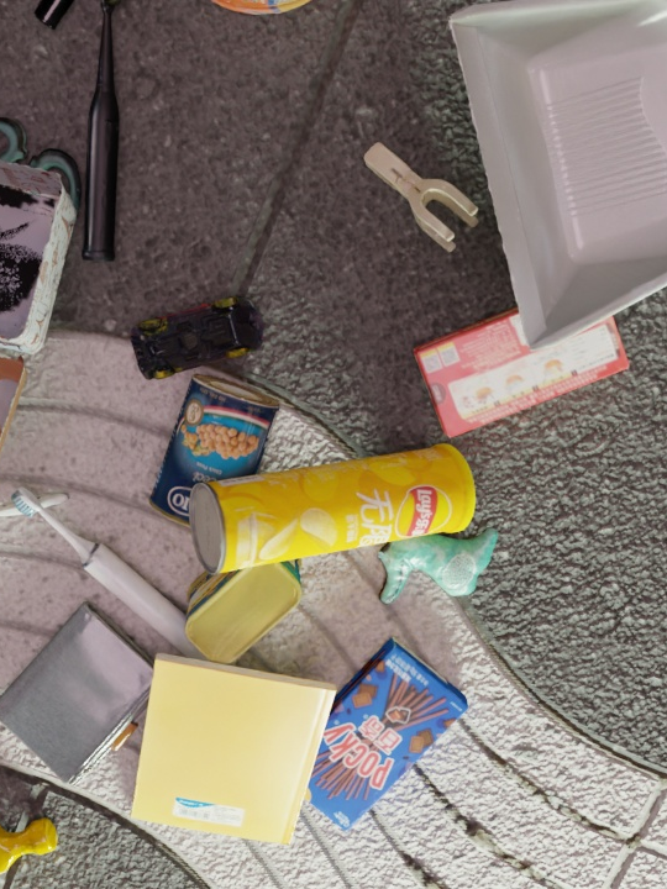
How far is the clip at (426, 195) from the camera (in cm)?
85.9
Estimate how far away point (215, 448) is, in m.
0.86
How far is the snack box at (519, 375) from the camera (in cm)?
89.9
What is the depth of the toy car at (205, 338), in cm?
90.2
